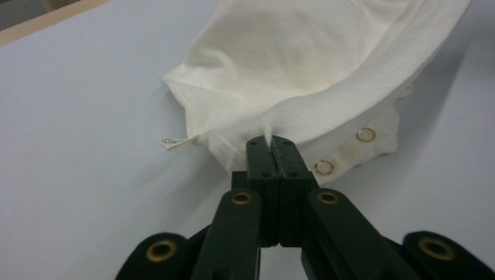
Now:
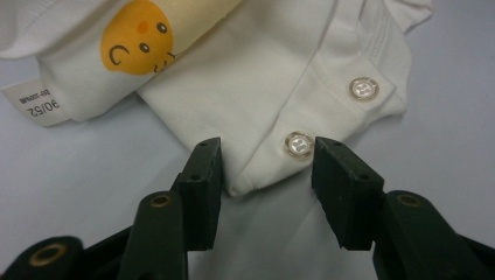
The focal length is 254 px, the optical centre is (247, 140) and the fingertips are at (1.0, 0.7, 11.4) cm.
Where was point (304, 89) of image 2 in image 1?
[325, 134]
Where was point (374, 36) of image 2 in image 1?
[381, 107]
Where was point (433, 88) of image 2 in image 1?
[416, 137]
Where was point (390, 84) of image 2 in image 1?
[384, 133]
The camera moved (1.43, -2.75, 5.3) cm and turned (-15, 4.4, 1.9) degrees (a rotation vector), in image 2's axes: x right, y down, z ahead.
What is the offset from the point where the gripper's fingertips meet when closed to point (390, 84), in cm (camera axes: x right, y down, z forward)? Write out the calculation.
Match in image 1: (384, 133)
Lens distortion: small
Corrected for the turn = (384, 133) rotated by (15, -4.4, -1.9) degrees = (364, 62)
Disparity in x = 364 - 390 = -26 px
Pixels from centre = 364 - 247 = 117 px
Depth = (focal length · move right - pixels from centre · move ahead) / disparity = (254 · 1.43 - 117 · 5.3) / (-26) = (363.22 - 620.1) / (-26) = -256.88 / (-26) = 9.9 cm
Right of the camera = (x - centre x) · depth / focal length = (390 - 247) · 9.9 / 254 = 5.6 cm
Down from the camera = (y - centre y) · depth / focal length = (84 - 140) · 9.9 / 254 = -2.2 cm
From the fingertips = (right, down, depth) - fingertips = (5.6, -2.2, 9.9) - (1.0, 0.7, 11.4) = (4.6, -2.9, -1.5) cm
Between the fingers? no
